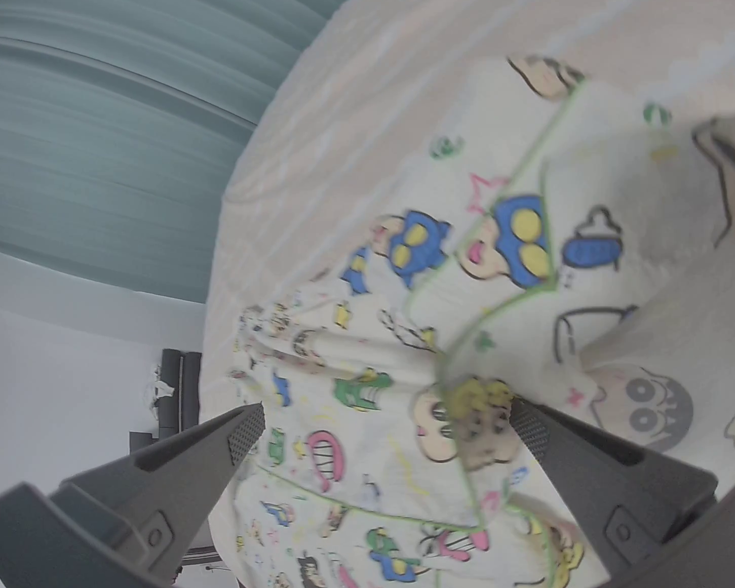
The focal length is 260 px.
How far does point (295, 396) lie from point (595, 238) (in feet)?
0.834

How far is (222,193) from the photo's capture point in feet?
4.368

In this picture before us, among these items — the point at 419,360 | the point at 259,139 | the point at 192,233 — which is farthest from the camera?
the point at 192,233

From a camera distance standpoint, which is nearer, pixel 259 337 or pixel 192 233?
pixel 259 337

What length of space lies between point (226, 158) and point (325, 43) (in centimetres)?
93.1

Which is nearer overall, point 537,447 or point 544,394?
point 537,447

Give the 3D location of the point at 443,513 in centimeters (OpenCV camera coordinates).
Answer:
(3.9, 11.8, 11.3)

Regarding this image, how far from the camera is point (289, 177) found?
1.274 feet

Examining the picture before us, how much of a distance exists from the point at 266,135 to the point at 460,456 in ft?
2.801

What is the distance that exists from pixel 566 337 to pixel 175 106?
150.3 centimetres

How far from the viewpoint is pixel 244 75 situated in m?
0.856

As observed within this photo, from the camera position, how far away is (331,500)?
17.9 cm

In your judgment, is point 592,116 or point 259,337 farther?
point 259,337

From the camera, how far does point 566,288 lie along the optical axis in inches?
3.68

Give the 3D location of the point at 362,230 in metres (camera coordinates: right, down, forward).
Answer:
(-0.004, -0.052, 0.211)

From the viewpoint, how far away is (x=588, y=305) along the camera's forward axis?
0.281 ft

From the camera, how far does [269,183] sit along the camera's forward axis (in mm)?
478

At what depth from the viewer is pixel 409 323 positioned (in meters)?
0.157

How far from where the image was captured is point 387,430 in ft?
0.493

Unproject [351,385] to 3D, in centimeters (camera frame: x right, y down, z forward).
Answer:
(-1.1, 6.3, 17.6)

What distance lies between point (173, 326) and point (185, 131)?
5.058 feet

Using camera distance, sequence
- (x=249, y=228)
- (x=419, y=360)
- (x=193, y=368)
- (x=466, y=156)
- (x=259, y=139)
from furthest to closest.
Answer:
1. (x=193, y=368)
2. (x=259, y=139)
3. (x=249, y=228)
4. (x=419, y=360)
5. (x=466, y=156)

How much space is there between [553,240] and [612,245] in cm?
2.6
